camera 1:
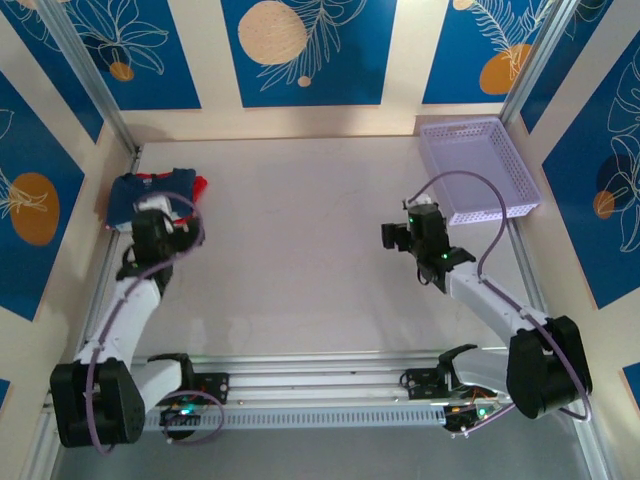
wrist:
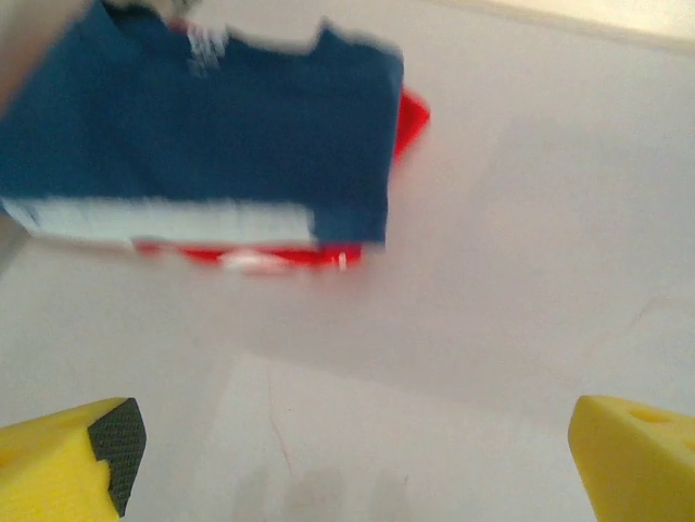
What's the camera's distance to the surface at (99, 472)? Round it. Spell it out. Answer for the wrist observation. eight centimetres
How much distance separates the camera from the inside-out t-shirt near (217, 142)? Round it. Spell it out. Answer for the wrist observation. twenty-four centimetres
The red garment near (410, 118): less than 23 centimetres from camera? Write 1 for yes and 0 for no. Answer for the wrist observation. 0
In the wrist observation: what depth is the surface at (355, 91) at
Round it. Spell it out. twenty-six centimetres
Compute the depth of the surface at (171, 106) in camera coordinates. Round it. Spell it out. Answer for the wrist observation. twenty-five centimetres
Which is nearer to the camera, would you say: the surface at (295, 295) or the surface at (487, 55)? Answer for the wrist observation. the surface at (295, 295)
